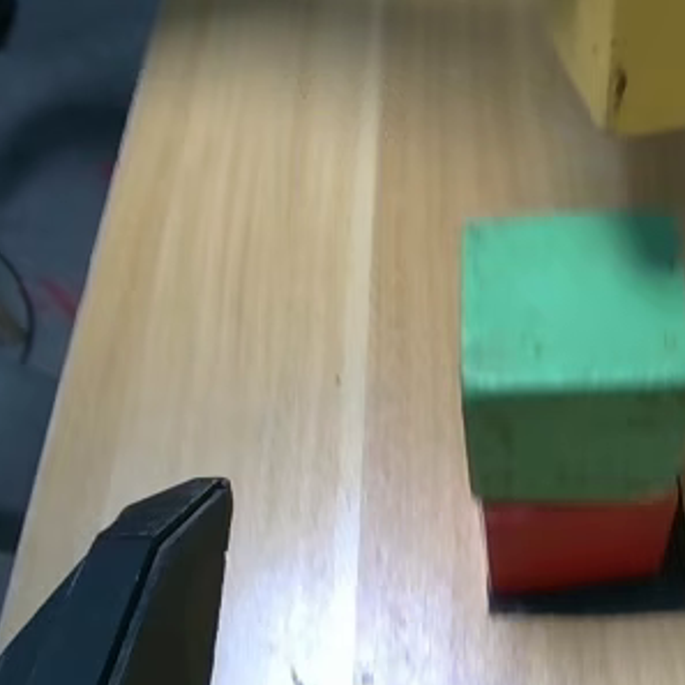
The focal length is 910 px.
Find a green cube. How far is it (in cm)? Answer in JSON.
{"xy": [577, 307], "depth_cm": 15.3}
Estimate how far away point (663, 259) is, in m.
0.157
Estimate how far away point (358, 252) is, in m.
0.272
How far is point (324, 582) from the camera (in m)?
0.216
